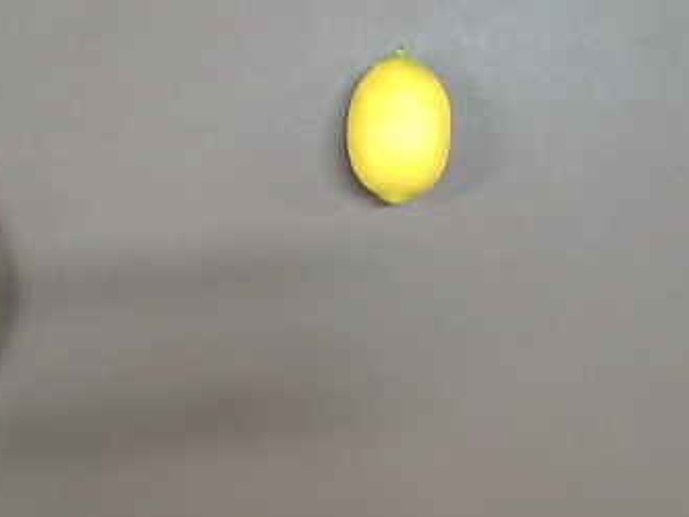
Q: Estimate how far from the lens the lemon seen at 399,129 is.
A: Around 19 in.
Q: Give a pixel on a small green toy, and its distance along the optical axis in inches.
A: I don't see any small green toy in this image.
